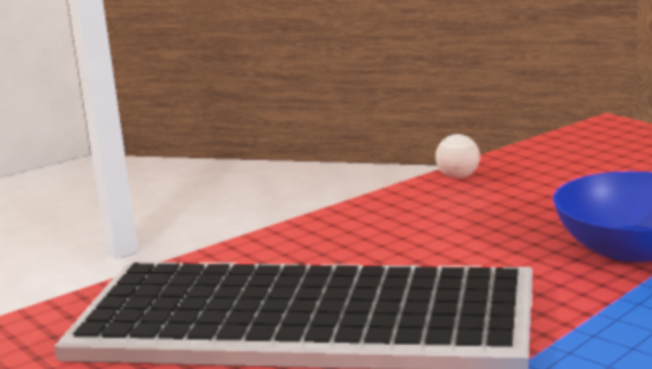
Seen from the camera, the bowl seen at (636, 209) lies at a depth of 86.4 cm.
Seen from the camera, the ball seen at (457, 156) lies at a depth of 97.7 cm.
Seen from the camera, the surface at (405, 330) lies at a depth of 69.2 cm.
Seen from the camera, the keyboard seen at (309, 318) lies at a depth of 72.3 cm.
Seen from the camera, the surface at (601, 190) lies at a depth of 87.0 cm.
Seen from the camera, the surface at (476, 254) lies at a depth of 83.7 cm.
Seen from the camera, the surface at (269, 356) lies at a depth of 69.1 cm.
